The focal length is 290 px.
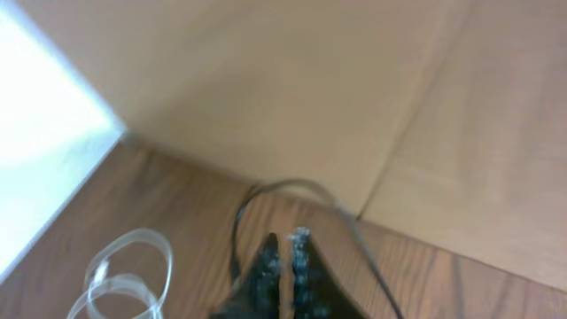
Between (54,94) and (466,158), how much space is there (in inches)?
18.48

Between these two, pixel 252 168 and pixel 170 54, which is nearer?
pixel 170 54

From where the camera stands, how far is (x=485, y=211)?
0.857 feet

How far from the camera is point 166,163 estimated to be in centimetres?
47.5

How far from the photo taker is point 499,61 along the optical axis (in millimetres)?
147

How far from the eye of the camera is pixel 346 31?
16.9 centimetres

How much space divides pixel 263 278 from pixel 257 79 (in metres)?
0.196

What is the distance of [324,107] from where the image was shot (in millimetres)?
232

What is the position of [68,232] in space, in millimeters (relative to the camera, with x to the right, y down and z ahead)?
(-313, 110, 419)

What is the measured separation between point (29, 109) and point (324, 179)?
0.370 m

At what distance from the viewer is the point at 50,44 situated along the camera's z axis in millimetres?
340

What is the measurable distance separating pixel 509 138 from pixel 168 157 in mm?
449

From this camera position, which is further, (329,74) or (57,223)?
(57,223)

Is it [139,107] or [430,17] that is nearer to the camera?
[430,17]

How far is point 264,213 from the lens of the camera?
41.5 centimetres

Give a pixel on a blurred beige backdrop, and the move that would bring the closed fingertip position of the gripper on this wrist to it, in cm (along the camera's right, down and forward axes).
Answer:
(292, 81), offset (0.9, -9.5, 12.8)

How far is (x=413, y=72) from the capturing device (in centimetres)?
17.2

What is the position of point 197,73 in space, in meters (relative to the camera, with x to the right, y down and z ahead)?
(-0.078, -0.078, 0.266)
